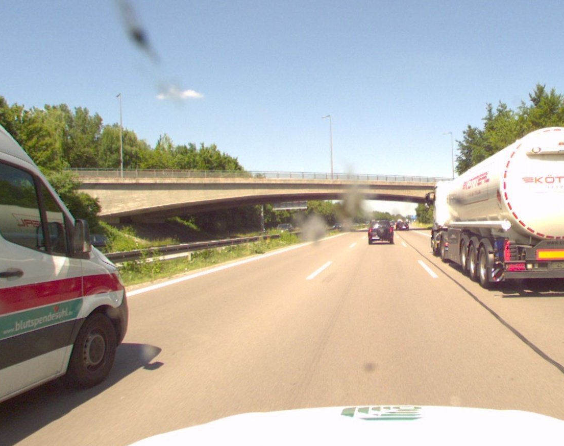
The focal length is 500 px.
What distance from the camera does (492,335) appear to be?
6.23m

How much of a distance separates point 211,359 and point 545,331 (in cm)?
440

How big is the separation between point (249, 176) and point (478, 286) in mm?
59778

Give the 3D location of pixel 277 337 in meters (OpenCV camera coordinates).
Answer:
(0.01, 1.53, 6.87)

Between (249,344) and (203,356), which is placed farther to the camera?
(249,344)

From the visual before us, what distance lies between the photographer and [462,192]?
1356cm

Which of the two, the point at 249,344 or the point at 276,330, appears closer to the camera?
the point at 249,344

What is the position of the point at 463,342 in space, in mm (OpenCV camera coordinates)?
(2292, 1478, 5873)

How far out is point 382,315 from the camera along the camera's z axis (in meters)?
7.94

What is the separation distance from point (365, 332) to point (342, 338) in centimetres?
51

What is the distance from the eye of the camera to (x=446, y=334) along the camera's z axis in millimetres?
6391

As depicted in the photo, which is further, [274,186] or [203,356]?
[274,186]

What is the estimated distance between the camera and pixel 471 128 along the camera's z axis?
212 feet

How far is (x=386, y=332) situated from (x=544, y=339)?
2090 mm

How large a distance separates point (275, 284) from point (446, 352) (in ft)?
24.8

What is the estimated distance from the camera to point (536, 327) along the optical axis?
6.52 m

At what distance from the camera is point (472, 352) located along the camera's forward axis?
5.53m

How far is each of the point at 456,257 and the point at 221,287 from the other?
717 cm

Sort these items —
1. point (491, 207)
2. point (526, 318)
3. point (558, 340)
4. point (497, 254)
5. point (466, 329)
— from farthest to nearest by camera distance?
1. point (491, 207)
2. point (497, 254)
3. point (526, 318)
4. point (466, 329)
5. point (558, 340)

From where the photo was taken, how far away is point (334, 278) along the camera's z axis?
1377 centimetres

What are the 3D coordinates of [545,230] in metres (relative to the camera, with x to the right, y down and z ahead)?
(4.79, 0.14, 8.23)

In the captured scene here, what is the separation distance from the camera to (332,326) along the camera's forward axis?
7307 mm

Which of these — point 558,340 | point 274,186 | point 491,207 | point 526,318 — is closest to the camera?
point 558,340
